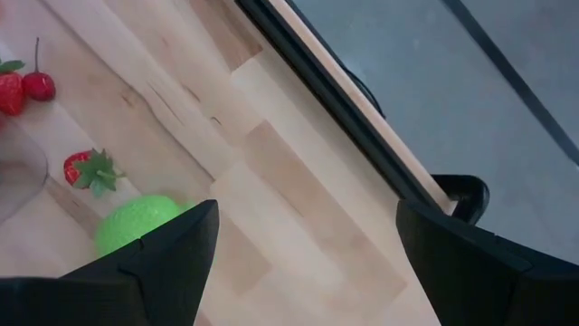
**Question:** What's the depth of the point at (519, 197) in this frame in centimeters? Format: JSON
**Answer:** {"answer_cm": 133}

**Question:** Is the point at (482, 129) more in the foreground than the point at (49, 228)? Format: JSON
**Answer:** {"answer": false}

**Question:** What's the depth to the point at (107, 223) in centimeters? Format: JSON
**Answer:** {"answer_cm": 22}

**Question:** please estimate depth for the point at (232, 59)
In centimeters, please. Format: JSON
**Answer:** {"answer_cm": 28}

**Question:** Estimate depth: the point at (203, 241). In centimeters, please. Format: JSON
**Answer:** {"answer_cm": 9}

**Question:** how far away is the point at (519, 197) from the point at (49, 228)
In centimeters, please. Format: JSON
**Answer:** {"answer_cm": 166}

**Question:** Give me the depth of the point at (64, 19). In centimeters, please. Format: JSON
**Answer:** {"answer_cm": 26}

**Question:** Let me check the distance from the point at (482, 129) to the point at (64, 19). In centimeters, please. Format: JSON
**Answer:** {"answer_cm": 151}

